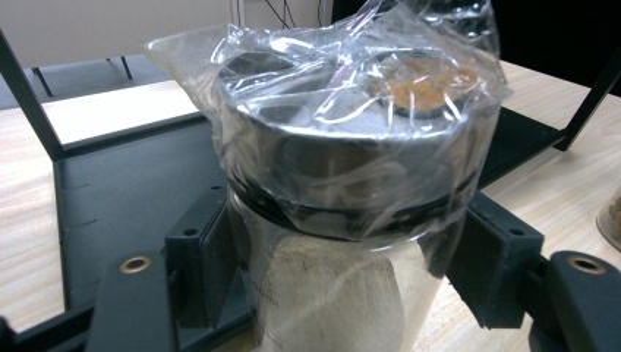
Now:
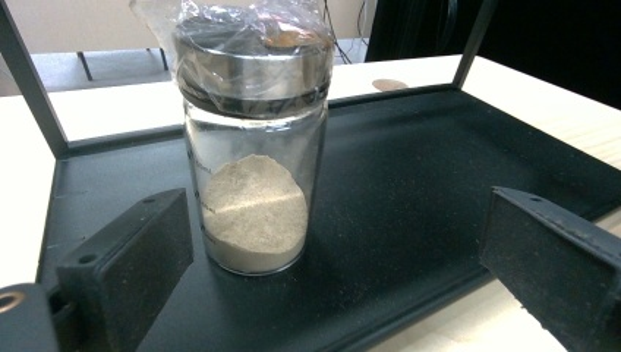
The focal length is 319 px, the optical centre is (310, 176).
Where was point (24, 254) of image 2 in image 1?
[41, 241]
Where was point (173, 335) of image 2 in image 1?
hidden
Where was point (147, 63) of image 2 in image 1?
[109, 74]
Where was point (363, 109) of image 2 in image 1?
hidden
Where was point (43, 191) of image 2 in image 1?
[45, 190]
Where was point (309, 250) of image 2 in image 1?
hidden
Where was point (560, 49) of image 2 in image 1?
[504, 26]
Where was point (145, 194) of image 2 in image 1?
[141, 181]
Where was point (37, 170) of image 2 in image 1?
[35, 174]
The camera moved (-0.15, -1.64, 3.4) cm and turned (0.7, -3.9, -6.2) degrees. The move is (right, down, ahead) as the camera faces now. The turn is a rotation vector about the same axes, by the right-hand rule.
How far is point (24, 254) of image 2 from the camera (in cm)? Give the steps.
Same point in image 1: (41, 241)
Lens distortion: small
Without the rotation = (41, 241) rotated by (-0.7, 3.9, 6.2) degrees = (70, 215)
Disparity in x = 70 - 24 = 46 px
Pixels from centre = 70 - 310 = -240 px
Depth = (focal length * move right - pixels from centre * move ahead) / disparity = (319 * (-0.15) - (-240) * 3.4) / 46 = (-47.85 - (-816)) / 46 = 768.15 / 46 = 16.7 cm
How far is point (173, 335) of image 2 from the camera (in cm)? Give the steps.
Same point in image 1: hidden, so can't triangulate
Estimated depth: about 13.1 cm
